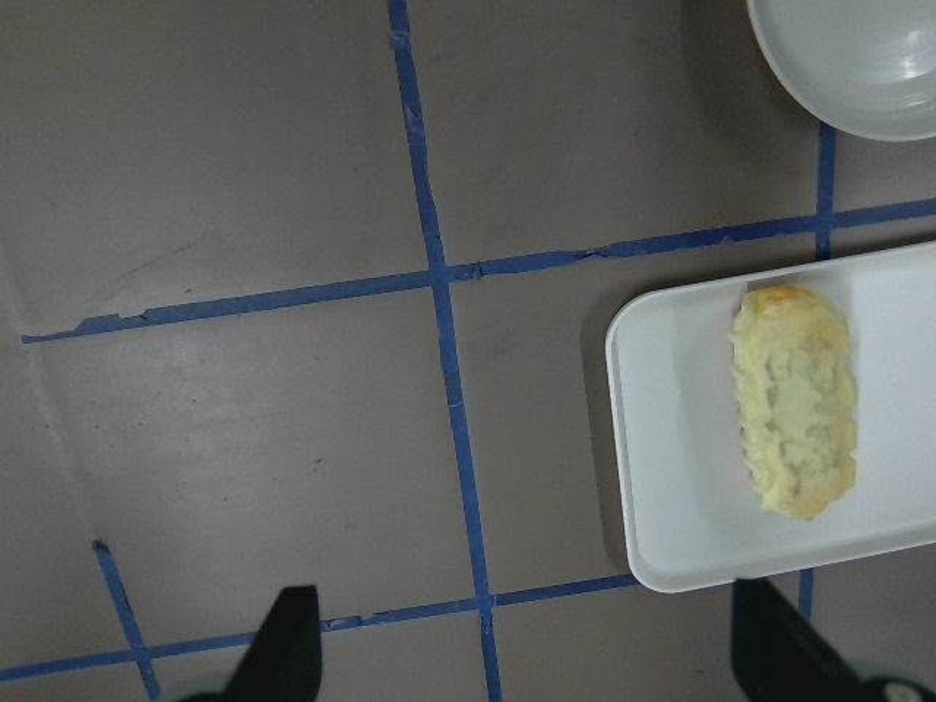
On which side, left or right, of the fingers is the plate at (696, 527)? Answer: To bring the tool in line with the plate at (696, 527), nudge it right.
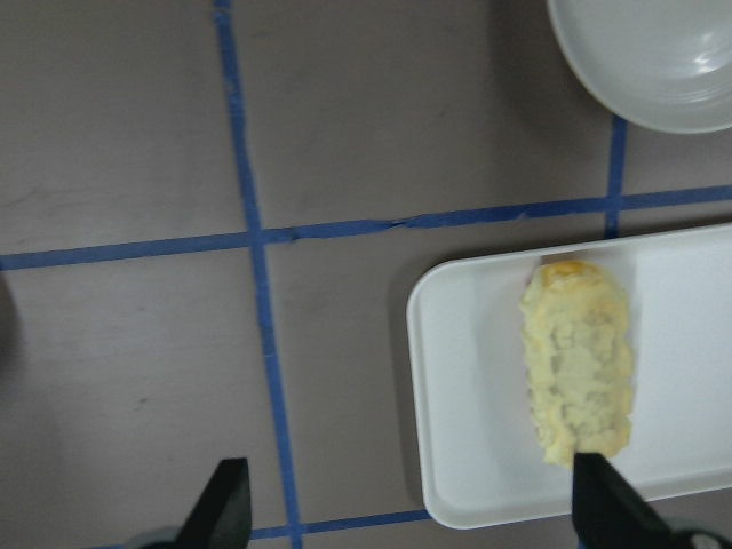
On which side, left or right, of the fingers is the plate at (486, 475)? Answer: To bring the tool in line with the plate at (486, 475), nudge it right.
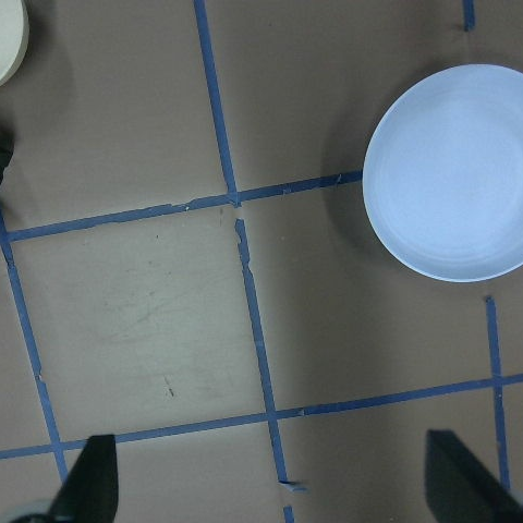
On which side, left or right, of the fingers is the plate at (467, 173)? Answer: To bring the tool in line with the plate at (467, 173), nudge it right.
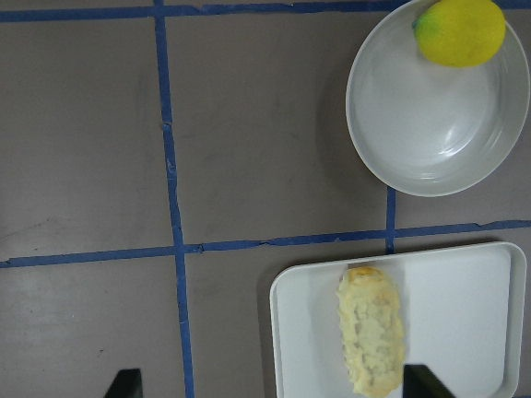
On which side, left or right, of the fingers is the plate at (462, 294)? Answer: To bring the tool in line with the plate at (462, 294), nudge it right.
